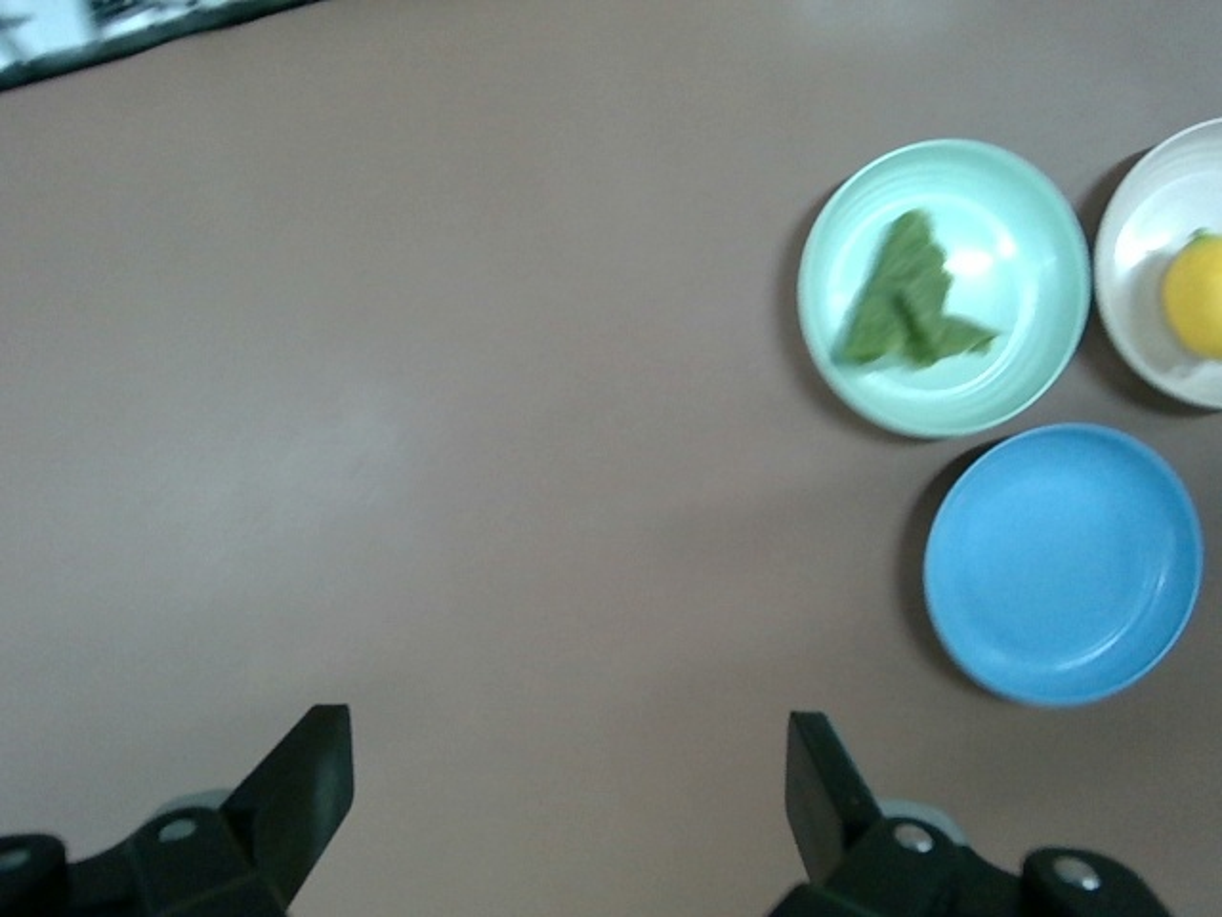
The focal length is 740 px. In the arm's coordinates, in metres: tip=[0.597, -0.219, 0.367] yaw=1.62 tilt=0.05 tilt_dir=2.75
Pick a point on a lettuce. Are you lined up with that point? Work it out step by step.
Lettuce: pixel (911, 302)
Going straight down, the gripper lands at: (592, 533)
Offset right in the picture: about 0.218 m
Offset up in the picture: about 0.154 m
Picture right, in the arm's axes = (cos(yaw), sin(yaw)) = (cos(1.62), sin(1.62)) = (-0.049, 0.999)
Picture up, in the arm's axes = (-sin(yaw), cos(yaw)) = (-0.999, -0.049)
Move = offset right * picture right + offset up * picture up = 0.218 * (-0.049, 0.999) + 0.154 * (-0.999, -0.049) = (-0.165, 0.210) m
Goal = tip + move = (0.597, -0.219) + (-0.165, 0.210) = (0.432, -0.009) m
Distance to move = sqrt((-0.165)^2 + 0.210^2) = 0.267 m
Lined up (within 0.02 m)? 0.267 >= 0.02, so no
